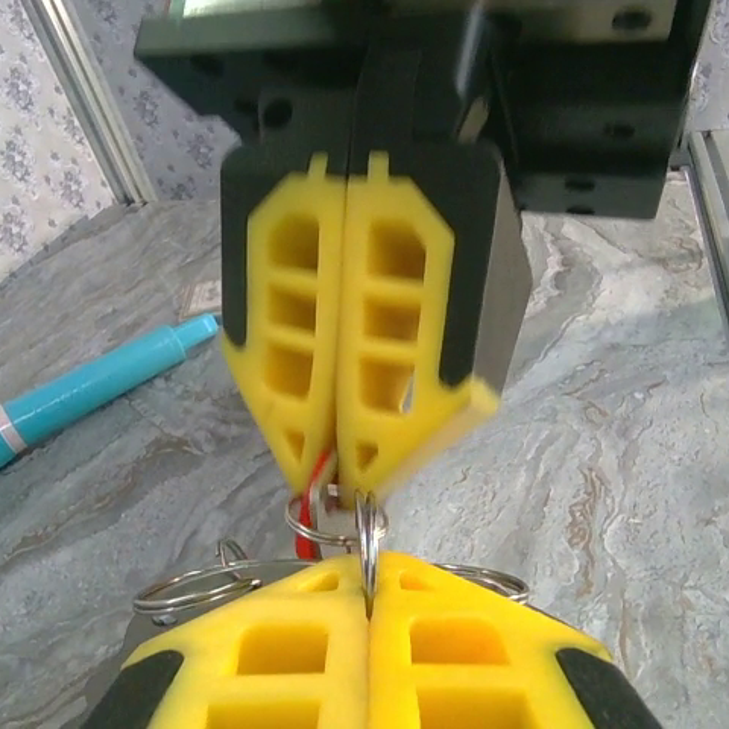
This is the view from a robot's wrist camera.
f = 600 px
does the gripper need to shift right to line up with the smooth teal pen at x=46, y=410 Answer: no
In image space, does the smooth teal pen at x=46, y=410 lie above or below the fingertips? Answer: above
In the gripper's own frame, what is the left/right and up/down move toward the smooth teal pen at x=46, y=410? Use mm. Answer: 227 mm to the left / 140 mm down
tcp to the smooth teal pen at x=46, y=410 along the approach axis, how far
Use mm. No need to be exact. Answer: roughly 297 mm
